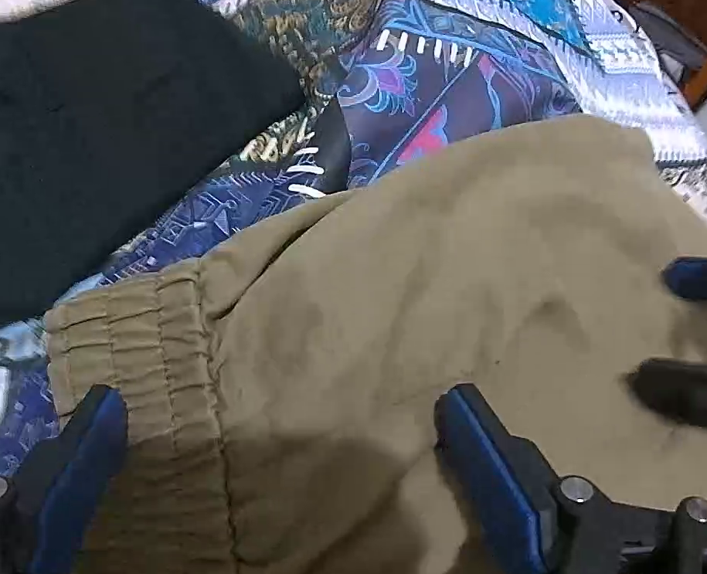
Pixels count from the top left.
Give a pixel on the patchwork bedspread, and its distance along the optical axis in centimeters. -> (x=436, y=1), 22.8 cm
